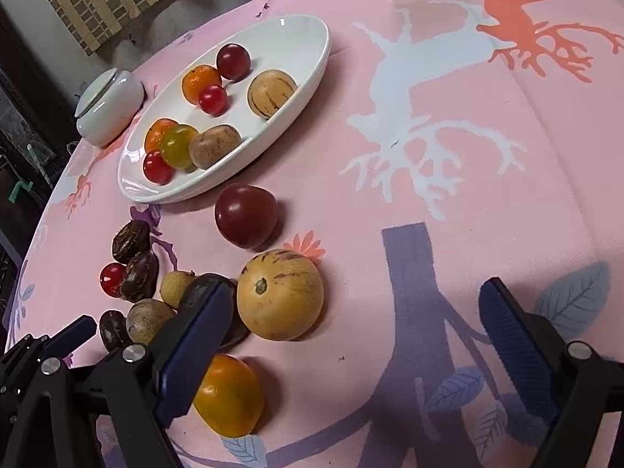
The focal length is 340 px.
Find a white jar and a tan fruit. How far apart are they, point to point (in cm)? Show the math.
White jar: pixel (110, 103), depth ≈ 40.0 cm
Tan fruit: pixel (269, 91), depth ≈ 24.1 cm
Offset across the image ≈ 32.2 cm
Depth offset = 40.0 - 24.1 = 15.9 cm
Total distance = √(offset across the image² + depth offset²) = √(32.2² + 15.9²) = 35.9 cm
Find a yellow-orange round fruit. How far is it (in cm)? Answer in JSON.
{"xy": [279, 297], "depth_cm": 14.2}
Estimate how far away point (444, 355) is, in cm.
12.9
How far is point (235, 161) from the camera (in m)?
0.216
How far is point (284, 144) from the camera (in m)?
0.248
